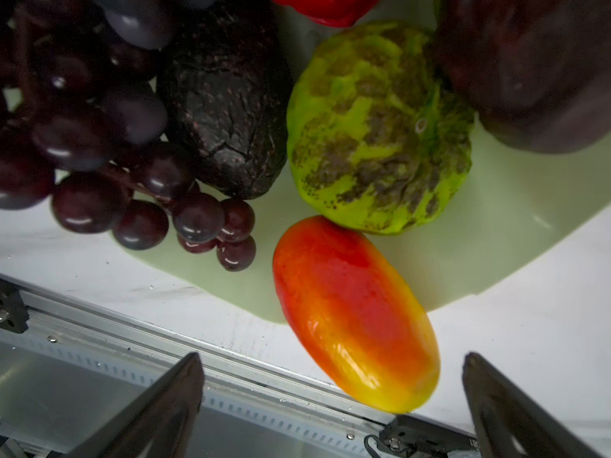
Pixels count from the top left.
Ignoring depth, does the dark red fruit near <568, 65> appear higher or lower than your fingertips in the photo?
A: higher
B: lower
A

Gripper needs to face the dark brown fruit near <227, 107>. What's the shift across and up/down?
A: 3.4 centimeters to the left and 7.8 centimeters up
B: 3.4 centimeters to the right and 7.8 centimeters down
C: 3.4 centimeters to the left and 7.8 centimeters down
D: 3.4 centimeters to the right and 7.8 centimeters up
A

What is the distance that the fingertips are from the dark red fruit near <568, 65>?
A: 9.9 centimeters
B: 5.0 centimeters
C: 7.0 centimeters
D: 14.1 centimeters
A

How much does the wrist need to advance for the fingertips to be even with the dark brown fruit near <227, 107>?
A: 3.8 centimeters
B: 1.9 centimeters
A

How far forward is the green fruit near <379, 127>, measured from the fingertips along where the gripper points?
1.9 centimeters

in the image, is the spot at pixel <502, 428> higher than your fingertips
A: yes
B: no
B

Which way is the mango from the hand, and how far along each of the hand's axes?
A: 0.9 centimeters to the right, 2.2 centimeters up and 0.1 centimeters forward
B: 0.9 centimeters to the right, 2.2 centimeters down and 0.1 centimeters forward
A

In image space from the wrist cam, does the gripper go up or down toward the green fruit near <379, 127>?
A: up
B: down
A

